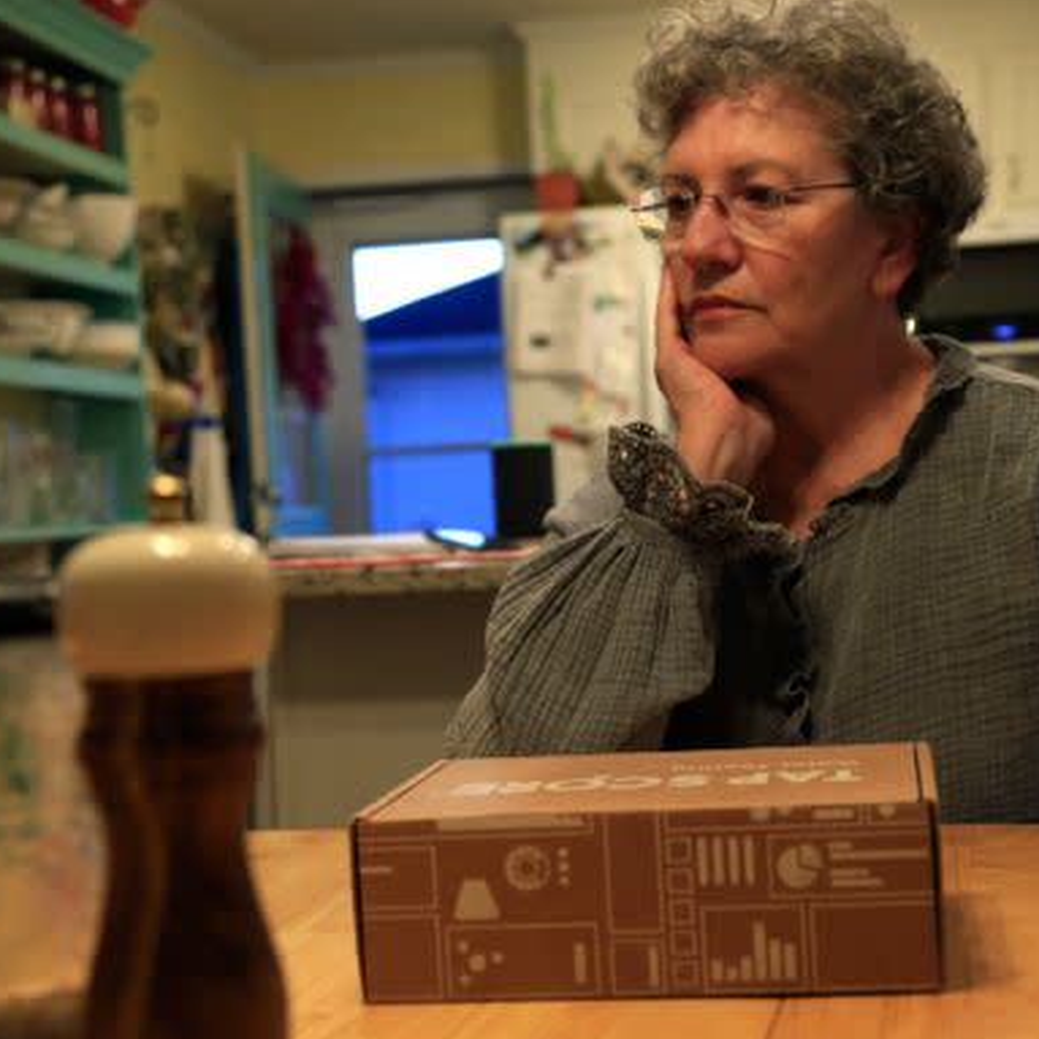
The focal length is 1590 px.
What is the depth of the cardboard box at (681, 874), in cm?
67.1
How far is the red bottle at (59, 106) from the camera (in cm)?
336.9
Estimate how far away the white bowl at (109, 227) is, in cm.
344.7
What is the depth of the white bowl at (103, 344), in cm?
349.7
